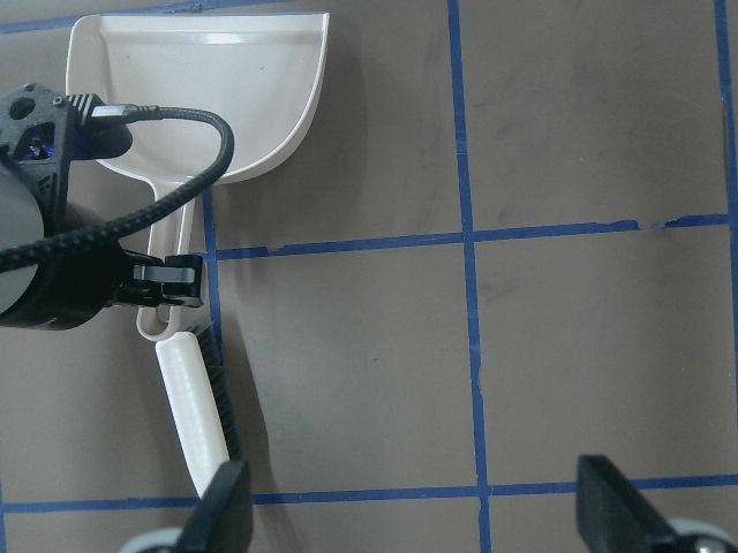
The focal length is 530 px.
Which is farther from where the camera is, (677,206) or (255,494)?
(255,494)

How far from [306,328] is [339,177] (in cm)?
14.6

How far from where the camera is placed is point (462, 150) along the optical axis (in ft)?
1.614

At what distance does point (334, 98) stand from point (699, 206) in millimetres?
346

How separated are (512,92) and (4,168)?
0.399 meters

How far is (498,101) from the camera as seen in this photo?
48.8 cm

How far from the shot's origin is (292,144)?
0.468 metres

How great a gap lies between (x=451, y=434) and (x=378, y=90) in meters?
0.329

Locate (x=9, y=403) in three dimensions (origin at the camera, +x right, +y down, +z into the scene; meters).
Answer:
(-0.366, 0.131, 0.529)

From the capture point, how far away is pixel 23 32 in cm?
51.8

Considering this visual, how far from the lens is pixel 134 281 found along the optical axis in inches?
12.27

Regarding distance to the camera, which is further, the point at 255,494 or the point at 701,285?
the point at 255,494

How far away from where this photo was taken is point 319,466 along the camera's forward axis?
0.509 metres

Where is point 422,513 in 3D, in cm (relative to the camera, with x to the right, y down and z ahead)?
(4.4, 22.7, 50.3)

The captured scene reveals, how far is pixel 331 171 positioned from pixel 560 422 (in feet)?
1.038

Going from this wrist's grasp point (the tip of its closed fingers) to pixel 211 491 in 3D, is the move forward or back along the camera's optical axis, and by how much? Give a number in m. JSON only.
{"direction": "back", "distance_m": 0.033}

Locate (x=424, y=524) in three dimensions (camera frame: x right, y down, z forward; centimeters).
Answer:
(4.6, 23.8, 50.3)

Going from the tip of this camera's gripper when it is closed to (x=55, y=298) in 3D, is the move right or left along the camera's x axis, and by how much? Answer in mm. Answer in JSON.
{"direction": "left", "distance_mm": 172}

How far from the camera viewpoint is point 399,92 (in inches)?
19.46

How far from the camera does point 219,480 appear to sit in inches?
5.18

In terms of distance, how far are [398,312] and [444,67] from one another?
0.231 m

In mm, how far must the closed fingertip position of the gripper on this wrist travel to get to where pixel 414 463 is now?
364

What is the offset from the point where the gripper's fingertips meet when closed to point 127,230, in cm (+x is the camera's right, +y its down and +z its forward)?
(-12.5, -7.9, 8.4)

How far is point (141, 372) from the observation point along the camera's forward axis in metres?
0.519
